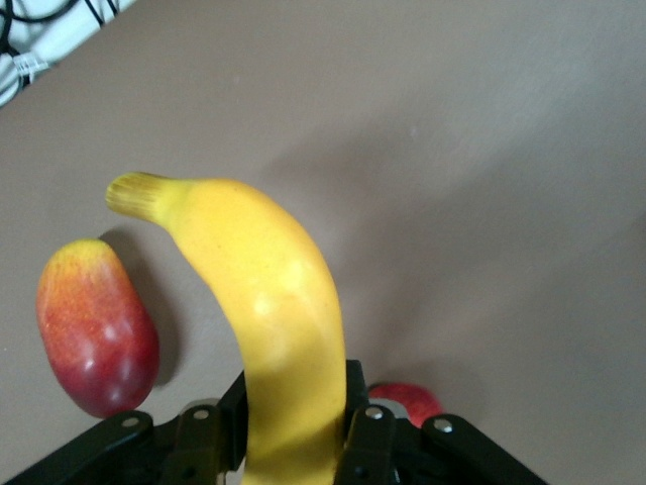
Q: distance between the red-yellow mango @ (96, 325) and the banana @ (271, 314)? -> 0.181 meters
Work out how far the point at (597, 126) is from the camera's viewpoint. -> 0.259 meters
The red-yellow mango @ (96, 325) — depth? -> 0.243 meters
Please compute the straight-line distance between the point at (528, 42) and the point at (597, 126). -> 0.072 meters
